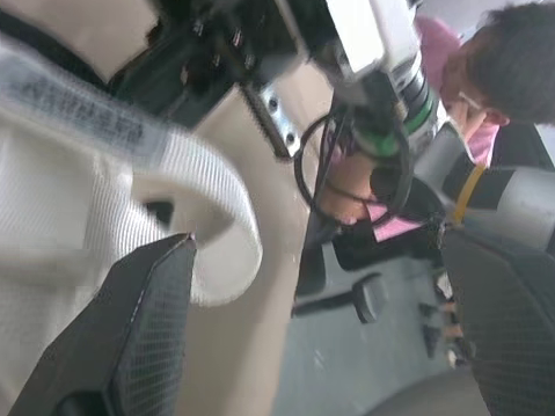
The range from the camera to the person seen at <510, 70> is 795 millimetres.
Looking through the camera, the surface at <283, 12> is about 173 millimetres away.
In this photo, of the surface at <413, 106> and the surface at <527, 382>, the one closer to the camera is the surface at <527, 382>.
